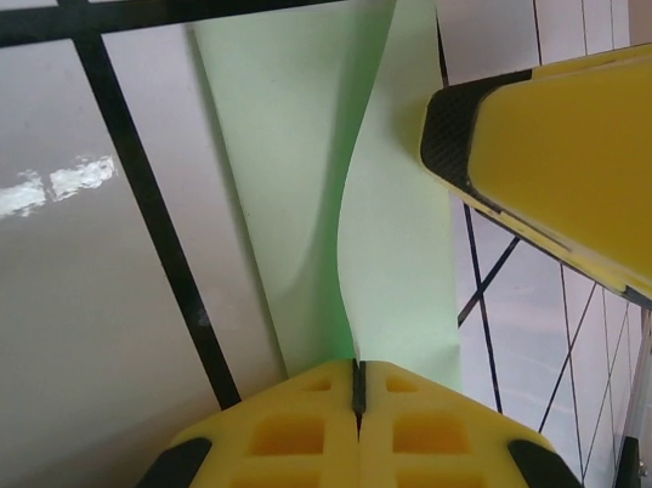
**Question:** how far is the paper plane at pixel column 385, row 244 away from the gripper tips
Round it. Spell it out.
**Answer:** three centimetres

